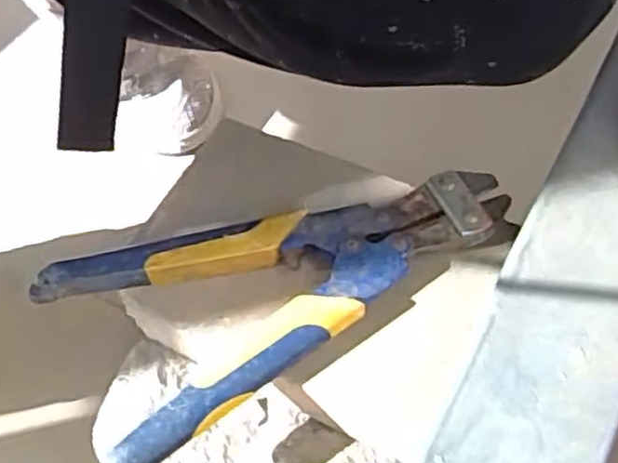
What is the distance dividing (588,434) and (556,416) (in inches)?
0.46

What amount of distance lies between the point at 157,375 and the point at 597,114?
0.226 metres

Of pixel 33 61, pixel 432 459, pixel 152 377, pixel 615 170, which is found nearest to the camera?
pixel 432 459

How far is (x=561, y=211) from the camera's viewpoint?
0.970 feet

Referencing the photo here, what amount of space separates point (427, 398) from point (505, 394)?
79 mm

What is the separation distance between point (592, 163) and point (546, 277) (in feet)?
0.188

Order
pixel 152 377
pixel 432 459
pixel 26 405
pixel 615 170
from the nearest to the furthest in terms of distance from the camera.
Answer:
pixel 432 459, pixel 615 170, pixel 152 377, pixel 26 405

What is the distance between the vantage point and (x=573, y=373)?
0.857 feet

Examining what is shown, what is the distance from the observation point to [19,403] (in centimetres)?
50.0

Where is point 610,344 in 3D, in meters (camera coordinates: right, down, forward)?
(0.107, 0.040, 0.267)

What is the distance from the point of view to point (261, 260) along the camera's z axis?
33.0 cm

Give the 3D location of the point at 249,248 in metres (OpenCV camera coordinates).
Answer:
(-0.026, 0.007, 0.325)

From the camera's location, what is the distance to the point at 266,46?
1.240ft

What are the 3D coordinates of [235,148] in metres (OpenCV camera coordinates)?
(-0.038, -0.042, 0.380)

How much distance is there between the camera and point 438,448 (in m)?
0.249

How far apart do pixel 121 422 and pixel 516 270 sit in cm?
19.0

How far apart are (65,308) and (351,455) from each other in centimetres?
27.9

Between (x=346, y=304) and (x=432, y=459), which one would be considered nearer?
(x=432, y=459)

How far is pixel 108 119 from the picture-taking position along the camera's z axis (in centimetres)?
40.5

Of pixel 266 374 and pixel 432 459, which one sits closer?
pixel 432 459

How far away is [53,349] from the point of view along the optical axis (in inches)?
20.32

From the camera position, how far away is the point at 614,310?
27.4 centimetres
